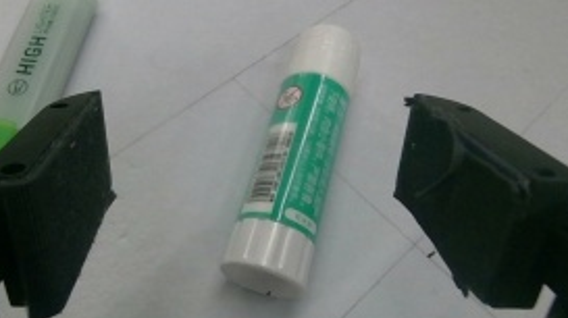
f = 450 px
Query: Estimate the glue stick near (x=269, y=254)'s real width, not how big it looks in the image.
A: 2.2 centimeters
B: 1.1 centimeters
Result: A
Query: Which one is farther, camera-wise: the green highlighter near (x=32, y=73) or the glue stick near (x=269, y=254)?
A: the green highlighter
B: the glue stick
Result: A
